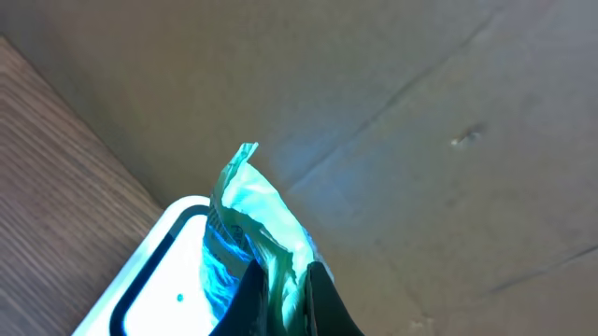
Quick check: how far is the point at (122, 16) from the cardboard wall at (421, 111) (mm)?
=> 235
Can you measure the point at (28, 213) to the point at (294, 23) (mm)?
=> 216
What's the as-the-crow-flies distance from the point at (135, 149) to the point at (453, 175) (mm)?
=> 260
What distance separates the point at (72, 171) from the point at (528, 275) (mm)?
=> 334
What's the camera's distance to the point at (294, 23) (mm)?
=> 191
